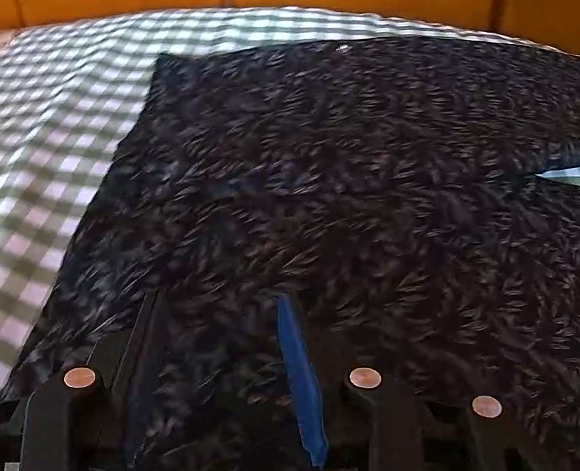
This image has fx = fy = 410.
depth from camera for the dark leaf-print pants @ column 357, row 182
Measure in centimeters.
26.7 cm
